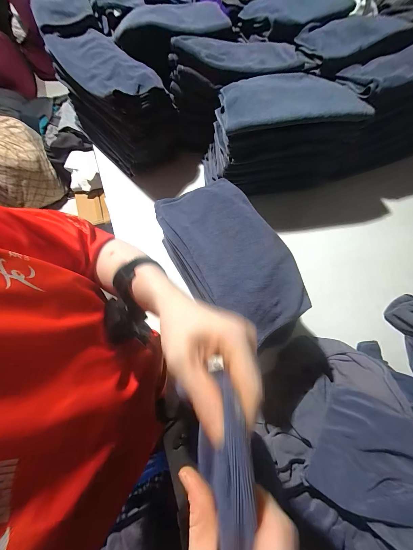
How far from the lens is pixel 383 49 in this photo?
62.2 cm

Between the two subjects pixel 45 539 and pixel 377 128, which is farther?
pixel 377 128

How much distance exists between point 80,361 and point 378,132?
866mm

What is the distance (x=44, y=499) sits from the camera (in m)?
0.17

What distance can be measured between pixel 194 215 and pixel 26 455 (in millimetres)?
401

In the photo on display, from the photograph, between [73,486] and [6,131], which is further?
[6,131]

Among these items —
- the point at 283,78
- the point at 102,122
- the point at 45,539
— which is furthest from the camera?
the point at 102,122

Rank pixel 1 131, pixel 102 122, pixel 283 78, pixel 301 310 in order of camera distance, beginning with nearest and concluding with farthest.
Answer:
pixel 301 310, pixel 283 78, pixel 102 122, pixel 1 131

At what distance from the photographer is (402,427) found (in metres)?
0.41

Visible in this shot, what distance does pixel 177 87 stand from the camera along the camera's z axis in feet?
2.12

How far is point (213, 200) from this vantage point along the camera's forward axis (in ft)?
1.52

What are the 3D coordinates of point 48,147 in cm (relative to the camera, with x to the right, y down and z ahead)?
(-96.5, -77.9, 137.1)

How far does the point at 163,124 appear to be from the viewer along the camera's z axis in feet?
2.22

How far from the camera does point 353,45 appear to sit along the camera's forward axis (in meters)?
0.63

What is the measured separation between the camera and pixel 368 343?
0.56 metres

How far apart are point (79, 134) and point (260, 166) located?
4.032 ft

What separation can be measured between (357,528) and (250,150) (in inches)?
32.07

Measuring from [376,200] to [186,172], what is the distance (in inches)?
24.47

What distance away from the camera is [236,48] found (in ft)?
2.12

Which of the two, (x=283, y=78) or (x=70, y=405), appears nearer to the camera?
(x=70, y=405)

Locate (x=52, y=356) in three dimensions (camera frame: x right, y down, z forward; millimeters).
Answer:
(-140, 74, 204)

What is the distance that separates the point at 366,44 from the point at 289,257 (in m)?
0.71

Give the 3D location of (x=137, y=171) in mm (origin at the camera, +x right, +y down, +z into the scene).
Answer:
(-228, -342, 739)
